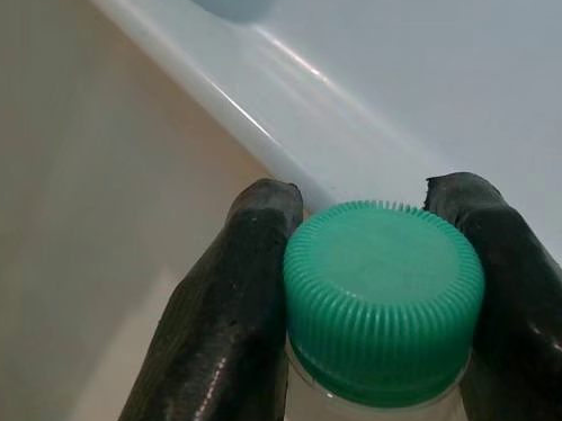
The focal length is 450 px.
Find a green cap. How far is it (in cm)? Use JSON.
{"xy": [385, 279], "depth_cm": 6.4}
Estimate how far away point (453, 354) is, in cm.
6.2
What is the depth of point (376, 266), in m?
0.065
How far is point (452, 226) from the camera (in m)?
0.073
